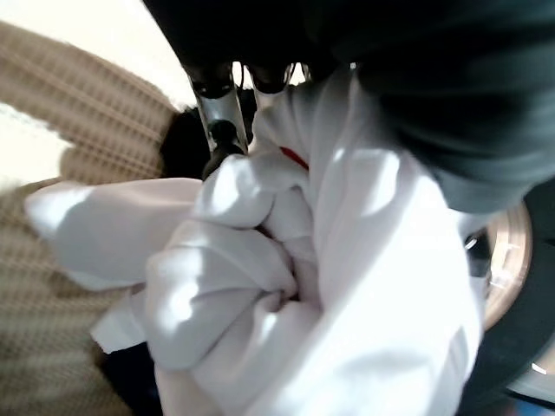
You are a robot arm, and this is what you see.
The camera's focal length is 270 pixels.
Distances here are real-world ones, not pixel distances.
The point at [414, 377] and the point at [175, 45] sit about 12.2 cm from each other.
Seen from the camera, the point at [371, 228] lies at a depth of 6.7 cm.
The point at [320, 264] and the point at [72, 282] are 20.8 cm apart.
